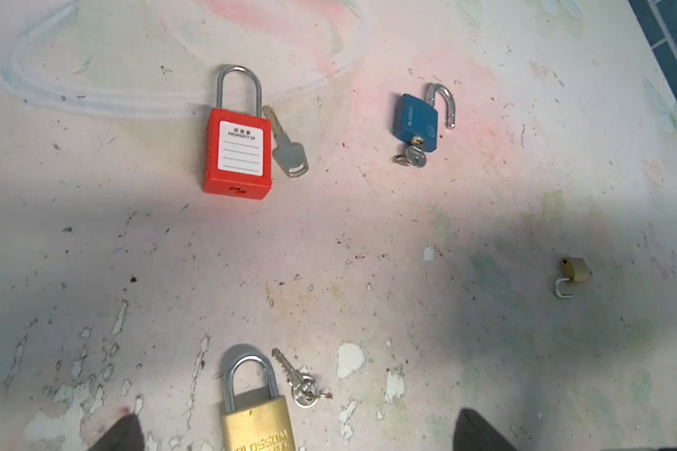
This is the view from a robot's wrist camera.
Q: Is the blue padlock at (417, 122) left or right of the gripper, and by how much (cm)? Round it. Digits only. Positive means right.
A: +10
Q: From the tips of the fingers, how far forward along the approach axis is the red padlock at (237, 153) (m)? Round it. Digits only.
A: 0.15
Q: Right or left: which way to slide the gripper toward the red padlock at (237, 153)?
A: left
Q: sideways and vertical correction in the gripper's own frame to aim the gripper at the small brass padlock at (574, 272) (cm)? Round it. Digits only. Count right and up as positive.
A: (+25, -10)
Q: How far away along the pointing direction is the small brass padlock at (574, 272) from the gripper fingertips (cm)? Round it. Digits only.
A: 20
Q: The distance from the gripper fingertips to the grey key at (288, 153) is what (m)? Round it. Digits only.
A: 0.19
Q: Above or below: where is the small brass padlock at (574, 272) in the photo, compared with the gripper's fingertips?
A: above
